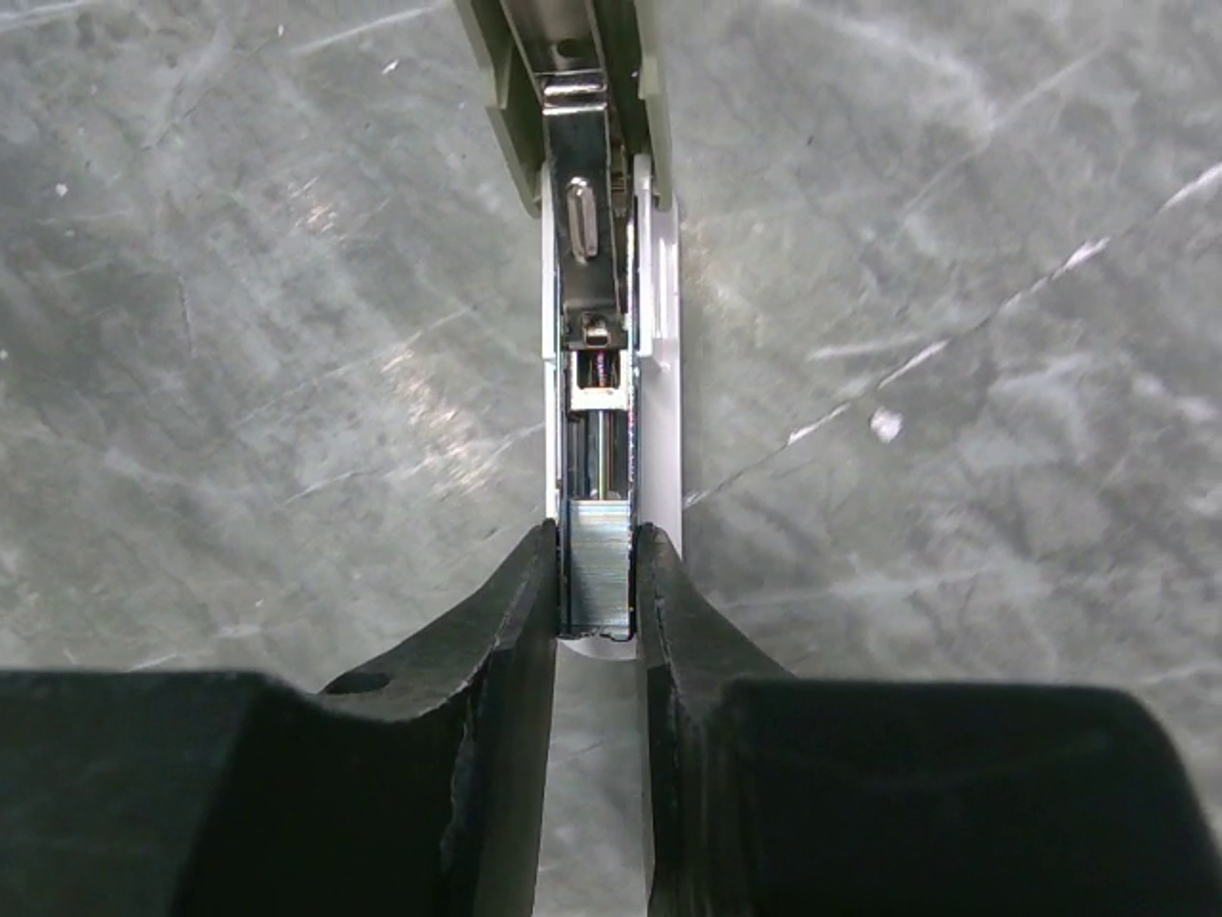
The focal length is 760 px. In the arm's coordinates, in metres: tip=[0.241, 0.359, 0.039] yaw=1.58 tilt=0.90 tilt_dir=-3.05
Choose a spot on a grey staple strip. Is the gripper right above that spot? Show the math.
Grey staple strip: at (596, 575)
Where the gripper would land: (597, 548)
Gap right in the picture ≈ 0.001 m
Gap up in the picture ≈ -0.004 m
Picture right, in the arm's axes = (cos(yaw), sin(yaw)) = (cos(1.58), sin(1.58)) = (-0.009, 1.000)
Picture up, in the arm's axes = (-sin(yaw), cos(yaw)) = (-1.000, -0.009)
Move = gap right · picture right + gap up · picture up = 0.001 · (-0.009, 1.000) + (-0.004) · (-1.000, -0.009) = (0.004, 0.001) m
Goal = tip + move = (0.241, 0.359) + (0.004, 0.001) = (0.245, 0.360) m
Length of the move = √(0.004² + 0.001²) = 0.004 m
Lined up (within 0.02 m)? 0.004 < 0.02, so yes
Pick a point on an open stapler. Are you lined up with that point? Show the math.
Open stapler: at (589, 268)
Where the gripper would land: (597, 548)
Gap right in the picture ≈ 0.001 m
Gap up in the picture ≈ 0.052 m
Picture right, in the arm's axes = (cos(yaw), sin(yaw)) = (cos(1.58), sin(1.58)) = (-0.009, 1.000)
Picture up, in the arm's axes = (-sin(yaw), cos(yaw)) = (-1.000, -0.009)
Move = gap right · picture right + gap up · picture up = 0.001 · (-0.009, 1.000) + 0.052 · (-1.000, -0.009) = (-0.052, 0.001) m
Goal = tip + move = (0.241, 0.359) + (-0.052, 0.001) = (0.189, 0.360) m
Length of the move = √((-0.052)² + 0.001²) = 0.052 m
Lined up (within 0.02 m)? 0.052 ≥ 0.02, so no
